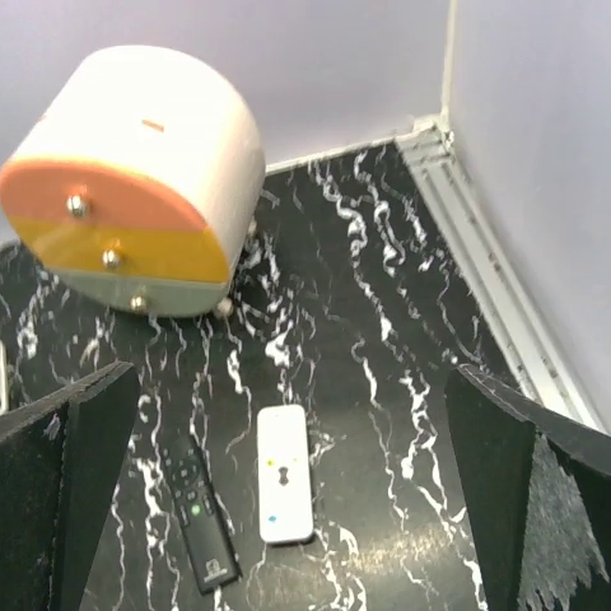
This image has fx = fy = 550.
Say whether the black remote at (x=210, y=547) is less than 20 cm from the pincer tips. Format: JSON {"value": false}
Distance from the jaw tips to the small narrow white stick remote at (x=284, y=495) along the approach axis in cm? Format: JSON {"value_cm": 11.9}
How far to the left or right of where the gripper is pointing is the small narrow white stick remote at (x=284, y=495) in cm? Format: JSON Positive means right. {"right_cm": -2.2}
